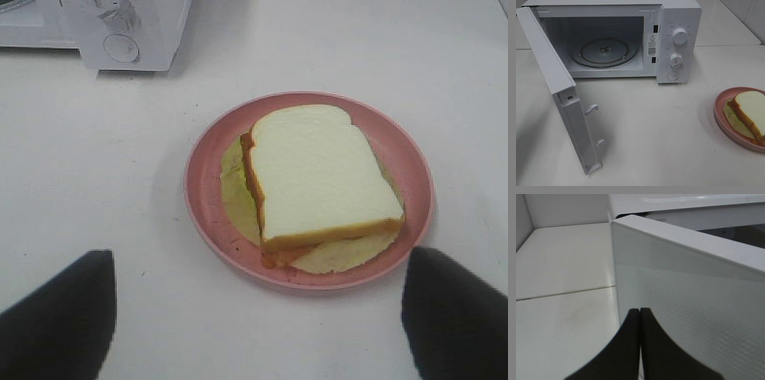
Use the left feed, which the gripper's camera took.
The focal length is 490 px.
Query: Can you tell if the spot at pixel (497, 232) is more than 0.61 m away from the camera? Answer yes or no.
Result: No.
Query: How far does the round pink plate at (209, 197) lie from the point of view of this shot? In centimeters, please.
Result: 42.7 cm.
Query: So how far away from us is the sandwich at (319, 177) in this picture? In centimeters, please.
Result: 38.4 cm.
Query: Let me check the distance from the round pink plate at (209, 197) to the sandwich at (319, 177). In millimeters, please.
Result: 101 mm.
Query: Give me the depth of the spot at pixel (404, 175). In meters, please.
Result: 0.430 m.
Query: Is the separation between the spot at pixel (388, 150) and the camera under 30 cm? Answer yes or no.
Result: No.
